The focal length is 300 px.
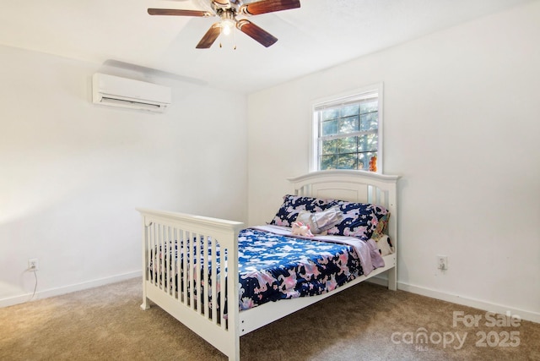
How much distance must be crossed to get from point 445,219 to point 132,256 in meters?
3.25

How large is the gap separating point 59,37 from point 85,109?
0.71m

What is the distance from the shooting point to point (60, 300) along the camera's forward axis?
2.80 metres

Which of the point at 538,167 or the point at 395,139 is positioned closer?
the point at 538,167

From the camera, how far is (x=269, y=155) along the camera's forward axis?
426 cm

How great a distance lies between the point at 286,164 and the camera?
403 cm

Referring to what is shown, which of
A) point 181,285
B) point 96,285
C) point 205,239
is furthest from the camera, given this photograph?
point 96,285

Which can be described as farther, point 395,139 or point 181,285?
point 395,139

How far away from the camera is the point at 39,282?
2.86m

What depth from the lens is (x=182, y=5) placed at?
7.06 feet

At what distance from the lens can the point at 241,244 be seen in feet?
8.47

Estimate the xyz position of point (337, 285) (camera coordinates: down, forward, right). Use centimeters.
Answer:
(78, 225, 51)

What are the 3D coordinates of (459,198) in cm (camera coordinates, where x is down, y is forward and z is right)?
(15, 259, 162)

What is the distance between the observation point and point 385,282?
3.06 meters

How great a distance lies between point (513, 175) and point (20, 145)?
420cm

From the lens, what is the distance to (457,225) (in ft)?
8.52

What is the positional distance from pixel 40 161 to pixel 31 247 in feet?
2.65

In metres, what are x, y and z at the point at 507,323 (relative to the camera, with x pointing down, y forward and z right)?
(1.06, 2.24, 1.76)

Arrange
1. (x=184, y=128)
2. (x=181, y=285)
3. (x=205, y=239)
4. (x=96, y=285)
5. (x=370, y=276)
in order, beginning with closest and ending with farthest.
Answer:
(x=205, y=239), (x=181, y=285), (x=370, y=276), (x=96, y=285), (x=184, y=128)

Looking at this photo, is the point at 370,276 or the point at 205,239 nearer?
the point at 205,239

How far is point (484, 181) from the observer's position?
246 cm

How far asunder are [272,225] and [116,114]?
2.13 meters

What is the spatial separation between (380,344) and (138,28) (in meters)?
2.98
